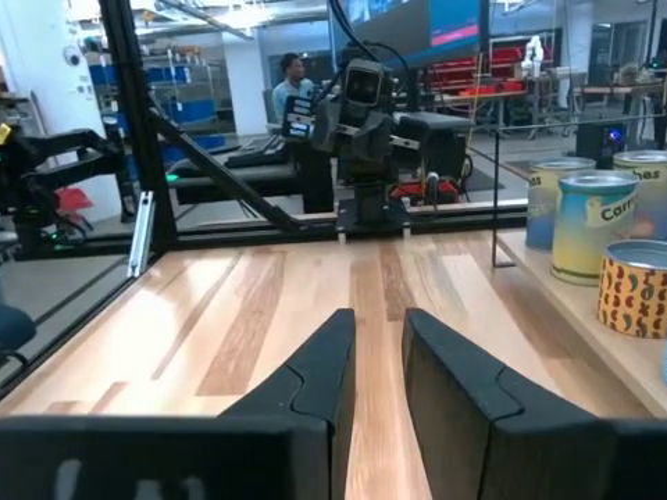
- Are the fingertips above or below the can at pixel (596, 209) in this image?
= below
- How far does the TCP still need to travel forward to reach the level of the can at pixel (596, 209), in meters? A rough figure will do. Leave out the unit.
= 0.30
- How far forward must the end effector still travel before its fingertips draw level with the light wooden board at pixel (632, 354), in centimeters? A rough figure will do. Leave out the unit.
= 18
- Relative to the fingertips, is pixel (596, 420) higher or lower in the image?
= lower
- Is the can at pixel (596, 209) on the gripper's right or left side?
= right
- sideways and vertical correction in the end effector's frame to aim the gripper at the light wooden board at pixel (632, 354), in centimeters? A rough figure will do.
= 20 to the right and 13 down
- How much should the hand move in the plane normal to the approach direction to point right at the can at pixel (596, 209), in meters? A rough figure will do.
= 0.23 to the right and 0.05 down
